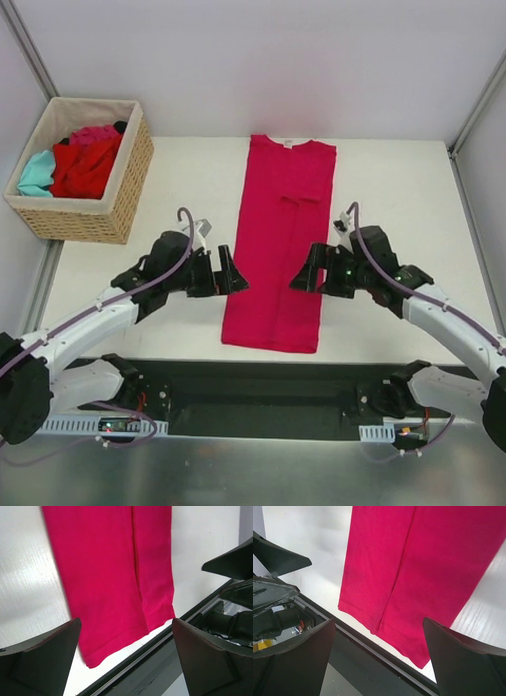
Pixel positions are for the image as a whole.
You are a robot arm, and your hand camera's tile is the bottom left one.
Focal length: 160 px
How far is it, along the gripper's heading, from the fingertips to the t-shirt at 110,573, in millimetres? roughly 109 millimetres
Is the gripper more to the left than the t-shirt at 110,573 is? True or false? false
